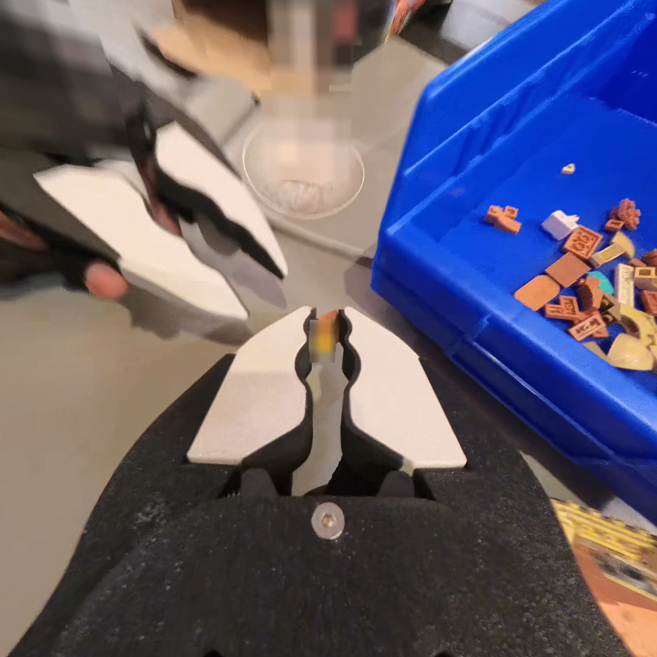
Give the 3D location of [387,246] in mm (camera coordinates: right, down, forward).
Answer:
(29, -41, 137)

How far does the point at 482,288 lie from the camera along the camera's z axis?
4.74 inches

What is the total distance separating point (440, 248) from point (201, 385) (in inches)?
4.56

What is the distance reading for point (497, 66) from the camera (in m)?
0.108

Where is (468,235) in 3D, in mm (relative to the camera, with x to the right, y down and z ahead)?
(97, -64, 191)

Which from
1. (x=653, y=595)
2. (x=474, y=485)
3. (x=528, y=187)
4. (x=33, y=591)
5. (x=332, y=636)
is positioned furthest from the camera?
(x=528, y=187)

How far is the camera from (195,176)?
0.141 meters

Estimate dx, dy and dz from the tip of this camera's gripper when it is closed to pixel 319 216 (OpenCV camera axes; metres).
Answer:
(-0.007, -0.087, 0.092)

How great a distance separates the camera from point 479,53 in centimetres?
9.8

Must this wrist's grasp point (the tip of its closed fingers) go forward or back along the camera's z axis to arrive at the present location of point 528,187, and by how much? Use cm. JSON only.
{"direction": "forward", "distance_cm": 6.2}

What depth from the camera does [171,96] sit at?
30.0cm

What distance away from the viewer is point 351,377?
100 millimetres

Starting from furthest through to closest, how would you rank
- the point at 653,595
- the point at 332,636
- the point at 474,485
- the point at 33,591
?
the point at 33,591 > the point at 653,595 > the point at 474,485 > the point at 332,636

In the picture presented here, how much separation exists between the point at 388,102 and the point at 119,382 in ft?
1.201

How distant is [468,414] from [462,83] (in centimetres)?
11.4

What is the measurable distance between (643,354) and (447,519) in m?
0.175

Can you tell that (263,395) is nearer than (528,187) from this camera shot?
Yes

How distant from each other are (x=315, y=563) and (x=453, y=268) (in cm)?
11.9

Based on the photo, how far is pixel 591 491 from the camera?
0.507 feet

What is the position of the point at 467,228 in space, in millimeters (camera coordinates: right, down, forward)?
(98, -70, 193)

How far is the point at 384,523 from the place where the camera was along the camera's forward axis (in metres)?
0.050

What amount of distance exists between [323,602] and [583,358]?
0.405 feet

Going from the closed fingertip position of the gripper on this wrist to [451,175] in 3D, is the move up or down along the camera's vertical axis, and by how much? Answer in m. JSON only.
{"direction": "up", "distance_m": 0.071}

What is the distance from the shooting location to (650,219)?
19.2 centimetres

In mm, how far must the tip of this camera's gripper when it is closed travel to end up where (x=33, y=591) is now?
215

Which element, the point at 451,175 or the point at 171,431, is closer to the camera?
the point at 171,431

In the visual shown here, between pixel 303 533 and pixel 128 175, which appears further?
pixel 128 175
